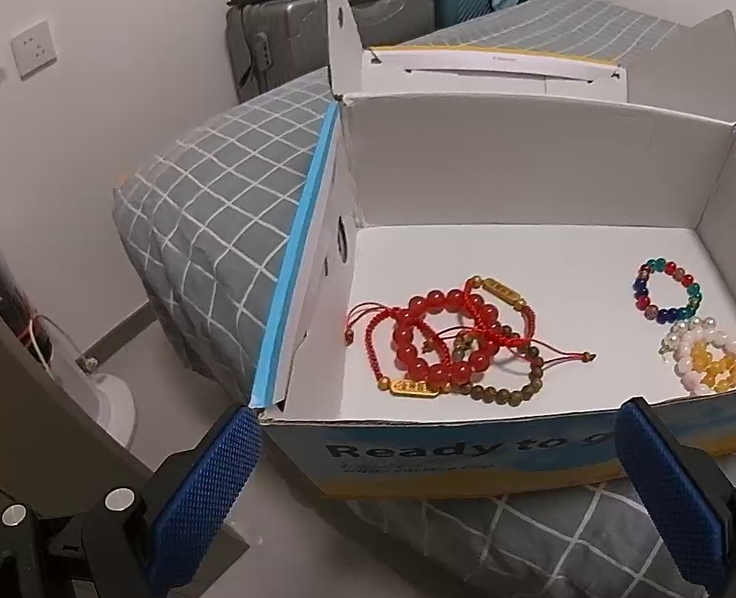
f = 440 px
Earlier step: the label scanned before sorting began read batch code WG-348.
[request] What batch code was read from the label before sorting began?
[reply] WG-348
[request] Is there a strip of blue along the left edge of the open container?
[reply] Yes, a blue strip runs along its left edge.
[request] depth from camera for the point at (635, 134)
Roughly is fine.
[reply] That's 11 inches.
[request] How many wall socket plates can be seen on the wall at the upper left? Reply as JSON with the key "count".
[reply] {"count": 1}
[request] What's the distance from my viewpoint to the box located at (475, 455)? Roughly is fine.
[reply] Around 6 inches.
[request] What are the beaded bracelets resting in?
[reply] The beaded bracelets are in an open cardboard box with a white interior.
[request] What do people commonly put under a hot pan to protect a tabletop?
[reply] A trivet
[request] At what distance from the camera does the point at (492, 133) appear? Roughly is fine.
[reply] 12 inches, roughly.
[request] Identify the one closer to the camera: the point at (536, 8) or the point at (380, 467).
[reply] The point at (380, 467) is nearer the lens.
